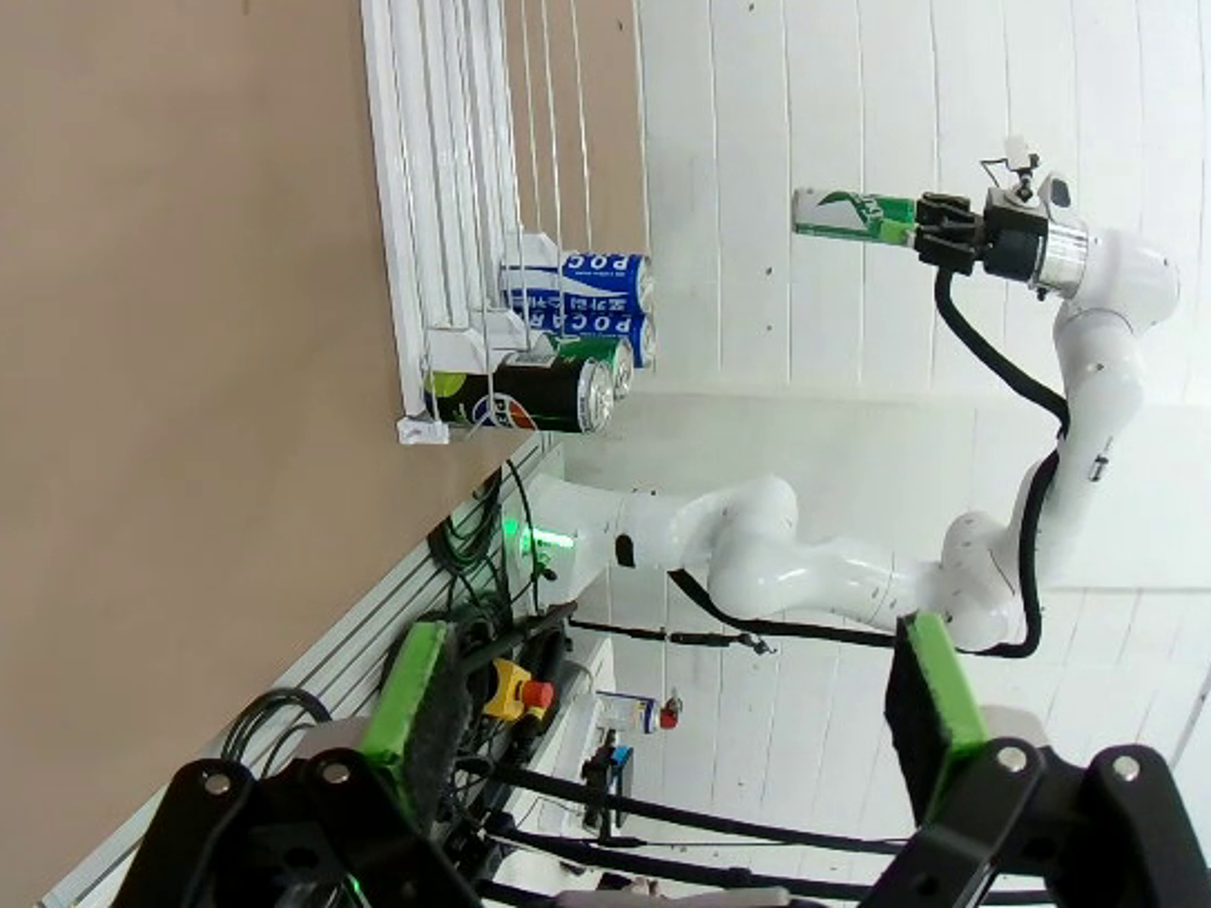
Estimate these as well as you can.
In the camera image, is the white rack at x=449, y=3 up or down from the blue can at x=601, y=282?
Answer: Up
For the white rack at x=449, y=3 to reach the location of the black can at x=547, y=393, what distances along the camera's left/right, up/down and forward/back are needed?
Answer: 8.1 centimetres to the right, 31.6 centimetres down and 4.1 centimetres back
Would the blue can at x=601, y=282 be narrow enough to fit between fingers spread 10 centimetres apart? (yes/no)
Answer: Yes
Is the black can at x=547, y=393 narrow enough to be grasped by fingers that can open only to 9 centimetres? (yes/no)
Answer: Yes
